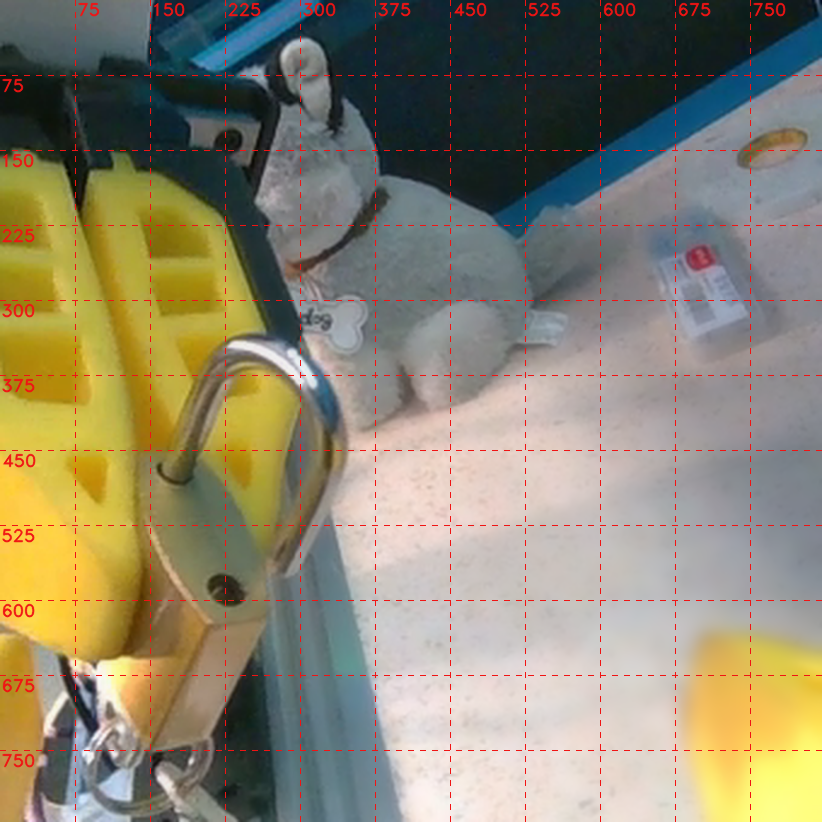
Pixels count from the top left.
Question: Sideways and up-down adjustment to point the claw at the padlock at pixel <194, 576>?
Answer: 1.7cm to the left / 0.6cm up

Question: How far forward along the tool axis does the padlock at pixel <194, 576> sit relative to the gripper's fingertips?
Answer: 0.8cm

